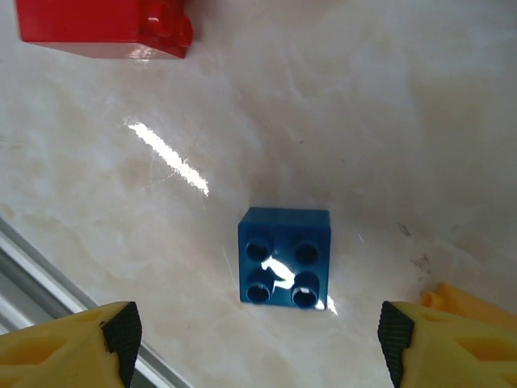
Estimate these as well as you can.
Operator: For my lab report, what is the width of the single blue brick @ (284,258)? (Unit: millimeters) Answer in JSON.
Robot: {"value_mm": 31}
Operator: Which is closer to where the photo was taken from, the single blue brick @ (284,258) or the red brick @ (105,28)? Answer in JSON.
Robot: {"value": "red brick"}
